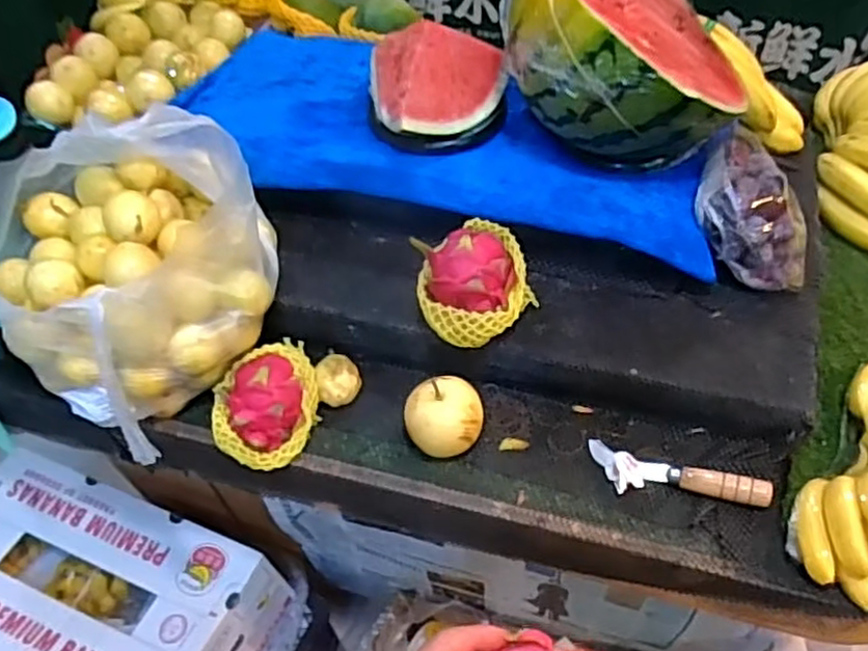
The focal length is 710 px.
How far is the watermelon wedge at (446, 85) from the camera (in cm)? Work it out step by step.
Opposite edges: (370, 77), (506, 77)
True size ≈ 14.4 cm
Size in pixels = 506 - 370 = 136 px
Distance = focal length × true size / size in pixels = 710 × 14.4 / 136 = 75.2 cm
